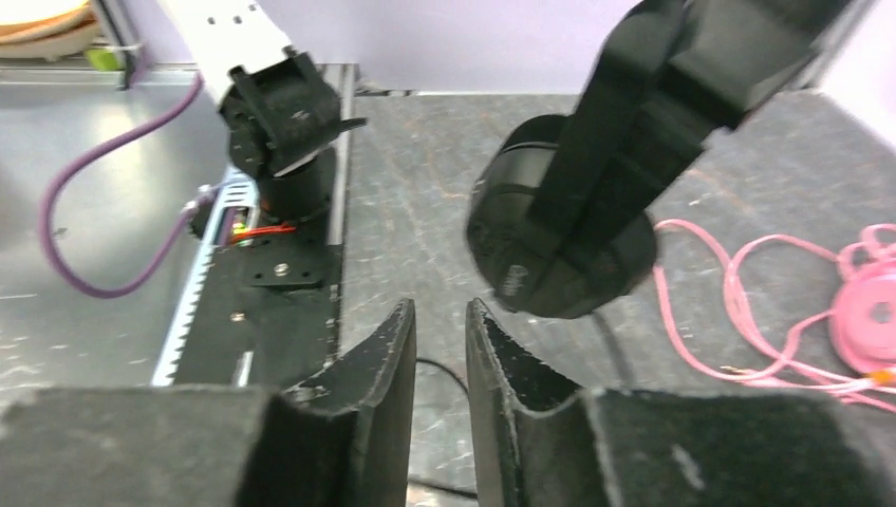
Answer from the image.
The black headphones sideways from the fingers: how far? right: 3.7 cm
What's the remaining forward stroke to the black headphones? ~1.2 cm
